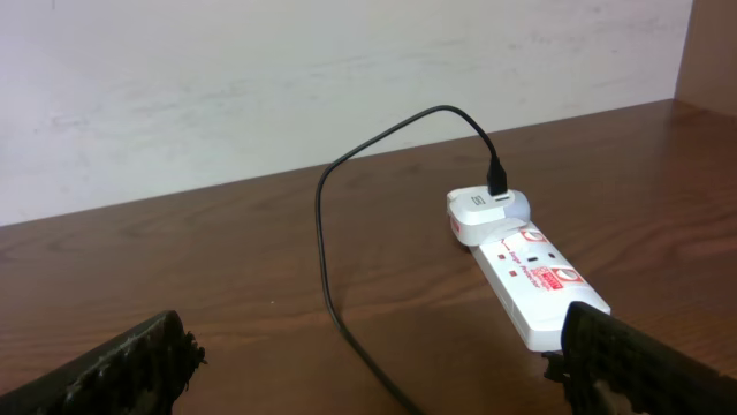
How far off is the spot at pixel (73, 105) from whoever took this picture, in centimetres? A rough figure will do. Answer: 54 cm
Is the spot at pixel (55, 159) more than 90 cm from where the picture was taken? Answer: nope
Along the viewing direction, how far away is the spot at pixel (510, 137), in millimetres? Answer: 605 mm
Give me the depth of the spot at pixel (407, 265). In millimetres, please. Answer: 378 mm
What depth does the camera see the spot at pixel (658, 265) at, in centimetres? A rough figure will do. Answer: 32 cm
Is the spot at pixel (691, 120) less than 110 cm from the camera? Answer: yep
